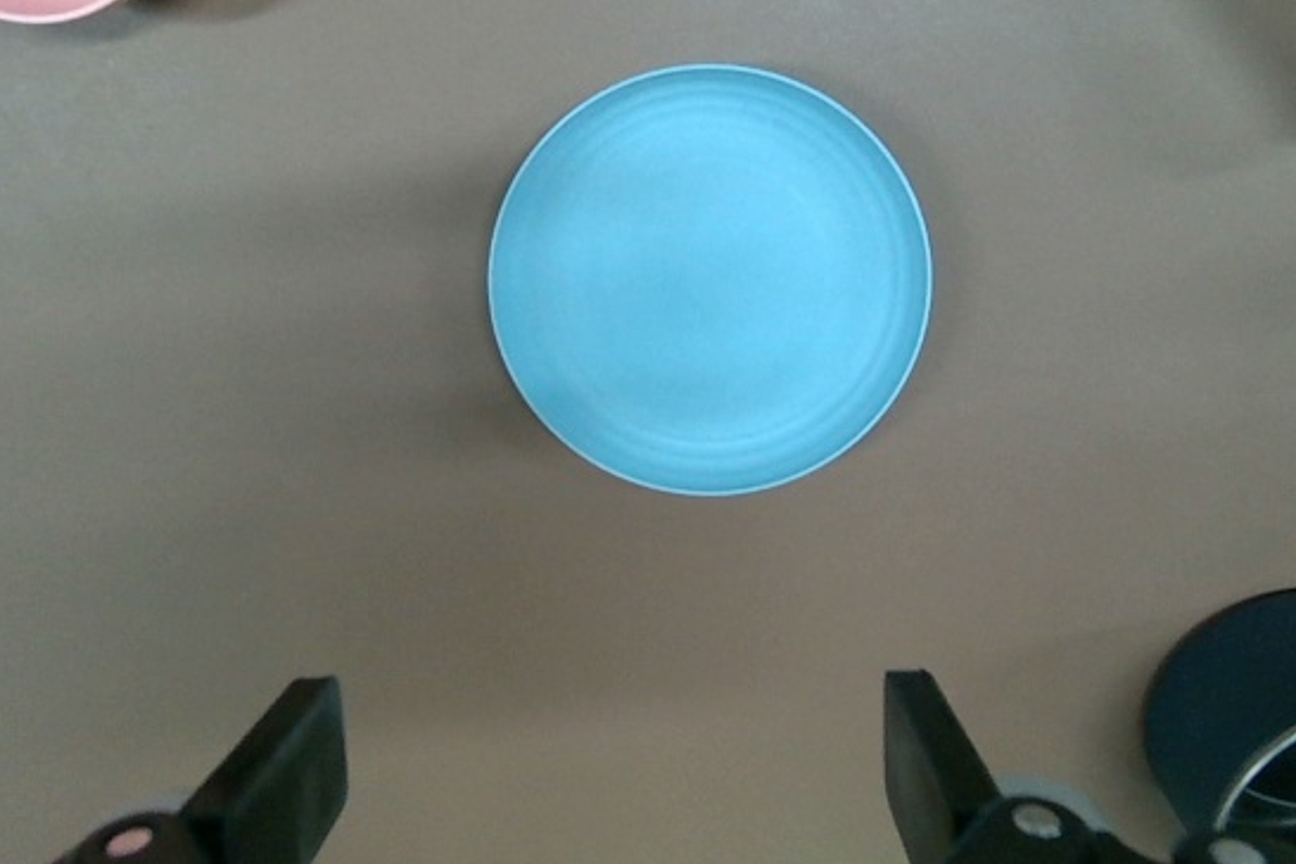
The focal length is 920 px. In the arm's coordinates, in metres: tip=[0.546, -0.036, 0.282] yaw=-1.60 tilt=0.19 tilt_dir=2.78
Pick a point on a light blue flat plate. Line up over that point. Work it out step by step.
Light blue flat plate: at (710, 278)
Where the gripper would land: (687, 299)
Gap right in the image ~ 0.012 m
Gap up in the image ~ 0.009 m
Image right, in the arm's axes = (cos(yaw), sin(yaw)) = (cos(-1.60), sin(-1.60)) = (-0.029, -1.000)
Image up, in the arm's axes = (-sin(yaw), cos(yaw)) = (1.000, -0.029)
Move = gap right * image right + gap up * image up = 0.012 * (-0.029, -1.000) + 0.009 * (1.000, -0.029) = (0.009, -0.012) m
New position = tip + move = (0.546, -0.036) + (0.009, -0.012) = (0.555, -0.048) m
Distance to move = sqrt(0.009**2 + (-0.012)**2) = 0.015 m
Lined up to begin with (within 0.02 m)? 0.015 < 0.02, so yes
